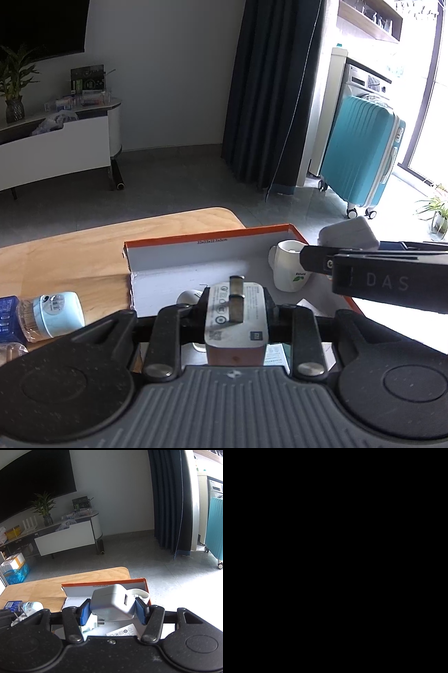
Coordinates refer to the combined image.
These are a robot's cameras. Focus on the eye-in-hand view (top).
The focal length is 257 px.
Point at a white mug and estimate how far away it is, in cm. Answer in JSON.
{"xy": [290, 267], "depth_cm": 28.7}
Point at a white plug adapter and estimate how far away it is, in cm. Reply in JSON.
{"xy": [235, 322], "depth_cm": 9.7}
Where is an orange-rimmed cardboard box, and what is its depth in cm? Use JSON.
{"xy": [202, 241], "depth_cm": 31.5}
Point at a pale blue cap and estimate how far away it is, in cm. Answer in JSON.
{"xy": [52, 315], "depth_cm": 19.3}
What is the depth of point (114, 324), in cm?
8.4
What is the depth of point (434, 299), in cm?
7.0
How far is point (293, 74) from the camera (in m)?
0.928
